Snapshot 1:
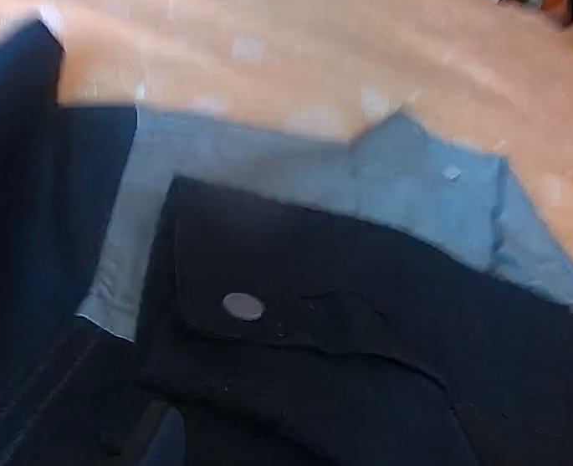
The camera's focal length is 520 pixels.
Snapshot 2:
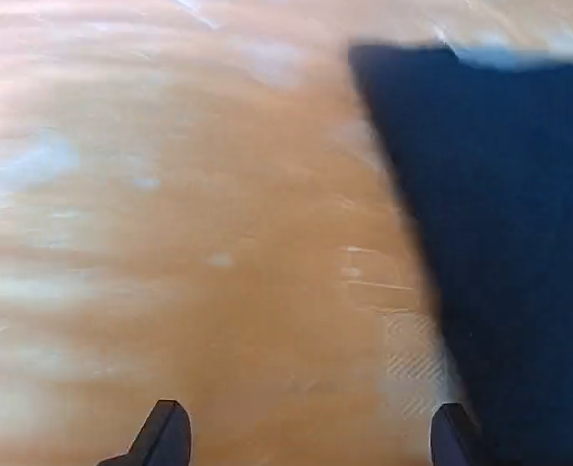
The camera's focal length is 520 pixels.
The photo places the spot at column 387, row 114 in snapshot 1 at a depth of 40cm.
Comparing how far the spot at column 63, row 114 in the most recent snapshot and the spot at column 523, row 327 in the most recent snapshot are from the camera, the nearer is the spot at column 523, row 327 in the most recent snapshot.
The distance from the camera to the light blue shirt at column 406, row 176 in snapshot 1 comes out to 33cm.
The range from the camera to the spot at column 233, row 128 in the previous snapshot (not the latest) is 30cm.
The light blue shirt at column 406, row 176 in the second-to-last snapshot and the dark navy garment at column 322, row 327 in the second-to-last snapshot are 15cm apart.
